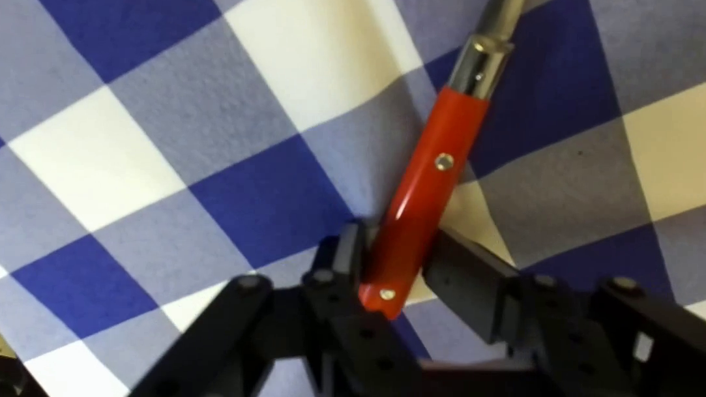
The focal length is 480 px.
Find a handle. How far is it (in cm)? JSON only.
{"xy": [439, 157], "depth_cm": 14.1}
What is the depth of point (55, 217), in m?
0.178
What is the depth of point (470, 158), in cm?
15.5
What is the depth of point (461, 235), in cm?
15.5
